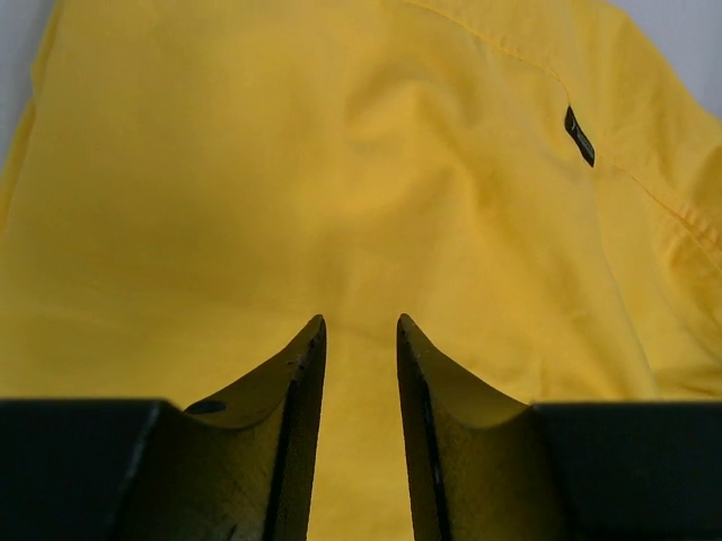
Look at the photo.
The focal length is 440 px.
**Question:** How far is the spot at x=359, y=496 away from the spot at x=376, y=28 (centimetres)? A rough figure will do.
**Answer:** 21

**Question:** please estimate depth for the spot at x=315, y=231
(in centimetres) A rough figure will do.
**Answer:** 19

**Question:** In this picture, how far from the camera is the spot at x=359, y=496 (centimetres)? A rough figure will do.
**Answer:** 21

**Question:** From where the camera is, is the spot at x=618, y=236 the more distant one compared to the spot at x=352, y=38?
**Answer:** yes

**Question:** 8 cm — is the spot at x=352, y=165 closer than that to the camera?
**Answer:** no

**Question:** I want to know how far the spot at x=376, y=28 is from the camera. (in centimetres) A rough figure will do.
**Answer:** 19

